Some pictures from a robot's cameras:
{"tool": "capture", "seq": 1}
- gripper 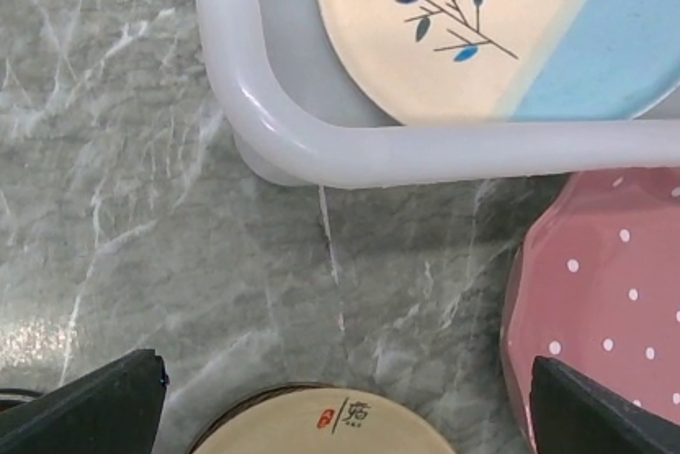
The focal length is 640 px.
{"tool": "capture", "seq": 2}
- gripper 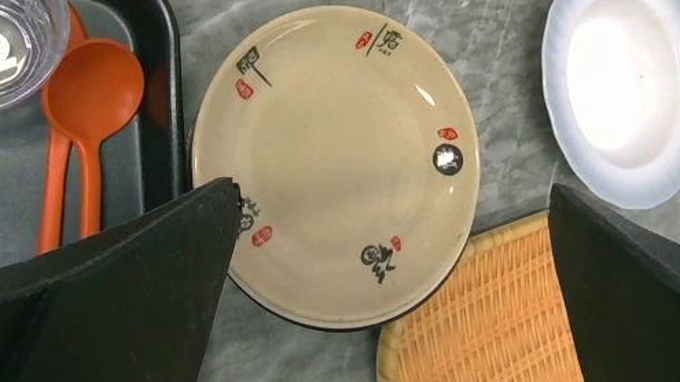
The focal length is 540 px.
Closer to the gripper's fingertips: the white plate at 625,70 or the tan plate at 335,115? The tan plate
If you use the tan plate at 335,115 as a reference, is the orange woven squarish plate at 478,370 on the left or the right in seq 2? Right
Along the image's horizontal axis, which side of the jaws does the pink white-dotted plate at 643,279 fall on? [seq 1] Right
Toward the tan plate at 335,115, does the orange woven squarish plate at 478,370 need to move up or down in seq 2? Up
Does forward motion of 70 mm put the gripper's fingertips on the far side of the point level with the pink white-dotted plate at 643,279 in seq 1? No
